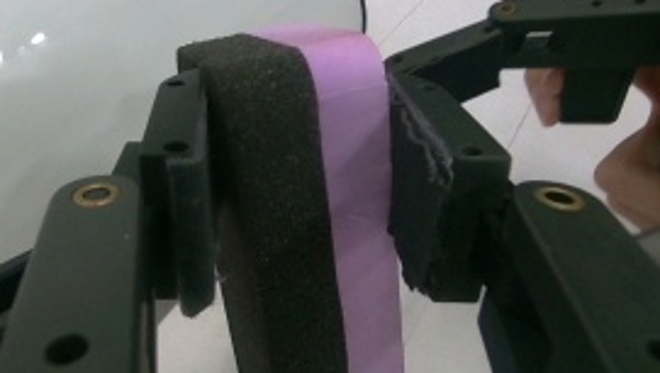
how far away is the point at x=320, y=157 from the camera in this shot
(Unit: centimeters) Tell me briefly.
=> Somewhere near 10.3 centimetres.
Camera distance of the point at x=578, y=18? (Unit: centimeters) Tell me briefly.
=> 15.5 centimetres, roughly.
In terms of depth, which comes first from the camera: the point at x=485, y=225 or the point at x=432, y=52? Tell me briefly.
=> Should be the point at x=485, y=225.
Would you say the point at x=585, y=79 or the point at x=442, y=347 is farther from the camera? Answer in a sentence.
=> The point at x=442, y=347, it's more distant.
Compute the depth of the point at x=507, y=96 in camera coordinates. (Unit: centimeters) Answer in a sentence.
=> It's 32.9 centimetres away.
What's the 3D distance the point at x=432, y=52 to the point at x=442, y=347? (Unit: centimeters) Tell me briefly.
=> Close to 12.3 centimetres.
